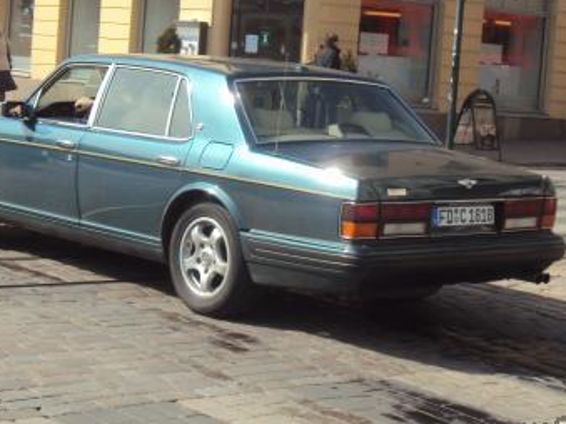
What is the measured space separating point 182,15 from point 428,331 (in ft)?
57.1

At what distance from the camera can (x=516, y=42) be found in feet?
86.4

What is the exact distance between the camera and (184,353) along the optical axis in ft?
21.3

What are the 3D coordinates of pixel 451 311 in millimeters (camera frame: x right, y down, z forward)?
(1112, 655, 8159)

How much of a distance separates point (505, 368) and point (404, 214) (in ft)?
3.25

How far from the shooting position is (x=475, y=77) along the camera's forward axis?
25481mm

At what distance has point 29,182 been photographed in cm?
857

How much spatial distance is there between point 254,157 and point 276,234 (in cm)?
50

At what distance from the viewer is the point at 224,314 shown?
729 centimetres

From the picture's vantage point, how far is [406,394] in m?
5.95

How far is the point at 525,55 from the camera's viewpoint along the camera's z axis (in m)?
26.5

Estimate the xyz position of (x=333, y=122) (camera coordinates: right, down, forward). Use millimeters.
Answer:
(310, -554, 7674)

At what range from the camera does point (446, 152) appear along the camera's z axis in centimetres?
768

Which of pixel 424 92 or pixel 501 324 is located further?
pixel 424 92

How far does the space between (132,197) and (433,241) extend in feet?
6.68

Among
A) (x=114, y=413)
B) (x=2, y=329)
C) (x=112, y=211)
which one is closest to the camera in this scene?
(x=114, y=413)

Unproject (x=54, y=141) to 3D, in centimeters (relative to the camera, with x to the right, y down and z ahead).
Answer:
(-153, -48, 839)

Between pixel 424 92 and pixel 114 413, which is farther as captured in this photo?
pixel 424 92

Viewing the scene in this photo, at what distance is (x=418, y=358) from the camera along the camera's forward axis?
22.2 feet

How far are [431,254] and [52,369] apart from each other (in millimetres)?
2098

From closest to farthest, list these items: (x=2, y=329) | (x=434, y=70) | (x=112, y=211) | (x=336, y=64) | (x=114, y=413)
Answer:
(x=114, y=413) < (x=2, y=329) < (x=112, y=211) < (x=336, y=64) < (x=434, y=70)

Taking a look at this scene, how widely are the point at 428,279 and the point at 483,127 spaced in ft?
47.4

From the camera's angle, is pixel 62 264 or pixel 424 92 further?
pixel 424 92
